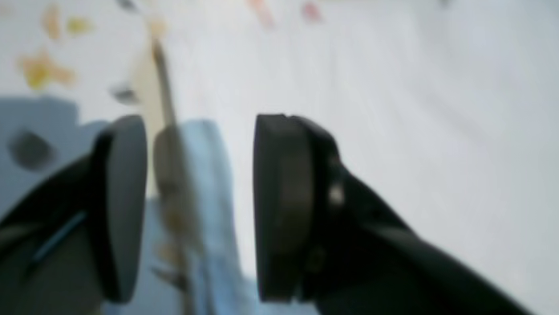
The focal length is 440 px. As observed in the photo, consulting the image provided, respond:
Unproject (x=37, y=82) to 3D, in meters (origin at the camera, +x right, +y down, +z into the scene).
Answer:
(-0.088, -0.028, 0.149)

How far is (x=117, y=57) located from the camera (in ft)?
0.518

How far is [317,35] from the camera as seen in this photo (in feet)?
0.582

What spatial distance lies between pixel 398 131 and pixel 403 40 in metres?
0.037

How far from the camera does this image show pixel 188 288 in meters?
0.146

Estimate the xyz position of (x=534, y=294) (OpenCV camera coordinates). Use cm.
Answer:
(9.3, 5.1, 17.5)

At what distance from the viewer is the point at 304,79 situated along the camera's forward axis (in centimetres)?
17.2

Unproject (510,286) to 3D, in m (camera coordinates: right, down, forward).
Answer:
(0.084, 0.048, 0.173)

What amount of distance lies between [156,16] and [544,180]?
0.533 feet

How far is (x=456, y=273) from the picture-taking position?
68 millimetres

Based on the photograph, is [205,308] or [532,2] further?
[532,2]

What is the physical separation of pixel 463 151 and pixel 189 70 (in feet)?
0.360

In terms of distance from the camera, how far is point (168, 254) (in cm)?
14.7

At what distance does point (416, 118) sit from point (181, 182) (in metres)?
0.094

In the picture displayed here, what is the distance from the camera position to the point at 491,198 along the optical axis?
0.587ft

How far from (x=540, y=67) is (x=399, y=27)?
60mm

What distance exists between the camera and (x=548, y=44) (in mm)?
198

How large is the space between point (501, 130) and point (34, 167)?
0.581ft

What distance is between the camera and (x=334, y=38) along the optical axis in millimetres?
179
